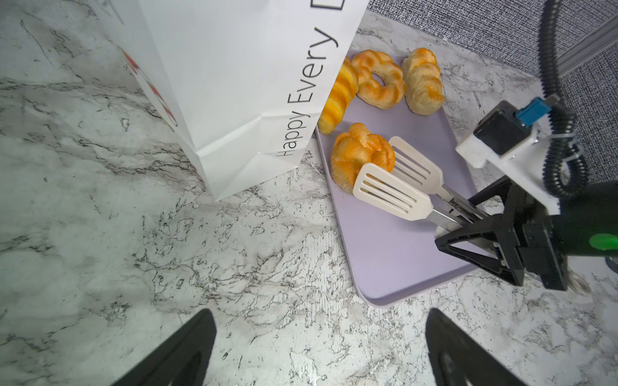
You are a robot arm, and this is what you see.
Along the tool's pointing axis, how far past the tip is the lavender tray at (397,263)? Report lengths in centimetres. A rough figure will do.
16
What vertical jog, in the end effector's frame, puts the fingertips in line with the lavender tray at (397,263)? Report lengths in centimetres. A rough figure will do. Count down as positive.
12
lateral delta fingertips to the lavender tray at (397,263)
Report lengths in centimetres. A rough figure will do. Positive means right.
11
